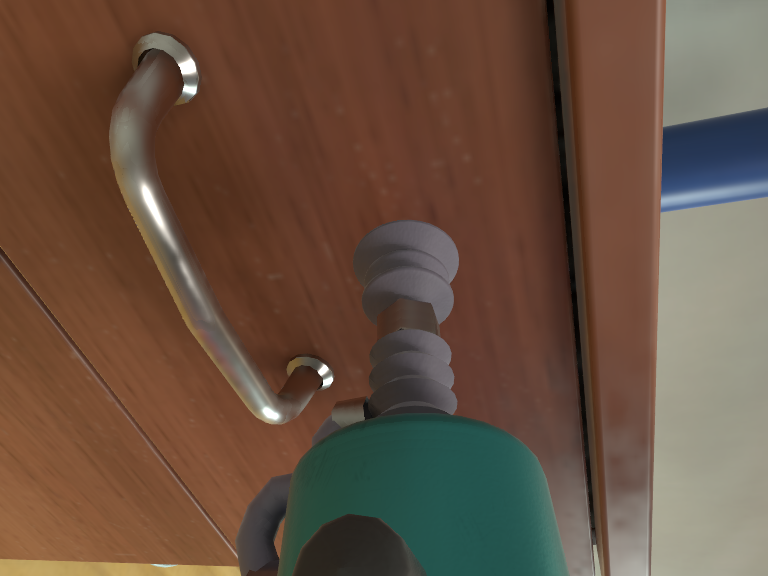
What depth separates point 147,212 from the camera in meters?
0.140

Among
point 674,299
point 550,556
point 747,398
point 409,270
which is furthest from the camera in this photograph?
point 747,398

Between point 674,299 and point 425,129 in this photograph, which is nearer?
point 425,129

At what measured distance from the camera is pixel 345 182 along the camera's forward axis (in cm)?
17.2

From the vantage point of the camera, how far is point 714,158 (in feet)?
1.431

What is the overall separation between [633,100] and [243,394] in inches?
5.68

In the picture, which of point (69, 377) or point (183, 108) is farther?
point (69, 377)

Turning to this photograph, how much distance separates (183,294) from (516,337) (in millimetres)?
119

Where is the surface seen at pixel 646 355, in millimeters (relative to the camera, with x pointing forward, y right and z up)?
(179, 89, -23)

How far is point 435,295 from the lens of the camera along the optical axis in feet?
0.364

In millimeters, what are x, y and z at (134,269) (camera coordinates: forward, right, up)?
(210, -99, 7)

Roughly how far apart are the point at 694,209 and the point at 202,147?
0.631 m

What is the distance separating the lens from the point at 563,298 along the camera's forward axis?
18.6cm

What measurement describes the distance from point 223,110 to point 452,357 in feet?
0.402

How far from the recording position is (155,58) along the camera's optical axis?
150 mm

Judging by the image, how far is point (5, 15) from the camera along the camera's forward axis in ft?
0.517

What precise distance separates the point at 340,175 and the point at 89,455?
24.0cm

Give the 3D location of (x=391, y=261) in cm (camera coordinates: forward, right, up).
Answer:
(11.3, 0.2, 0.6)

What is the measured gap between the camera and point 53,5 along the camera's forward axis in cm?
15.4

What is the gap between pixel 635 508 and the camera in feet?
0.754

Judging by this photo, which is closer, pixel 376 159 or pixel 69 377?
pixel 376 159

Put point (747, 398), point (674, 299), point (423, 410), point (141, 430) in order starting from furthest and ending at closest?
point (747, 398) > point (674, 299) > point (141, 430) > point (423, 410)

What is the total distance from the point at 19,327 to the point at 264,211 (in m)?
0.146
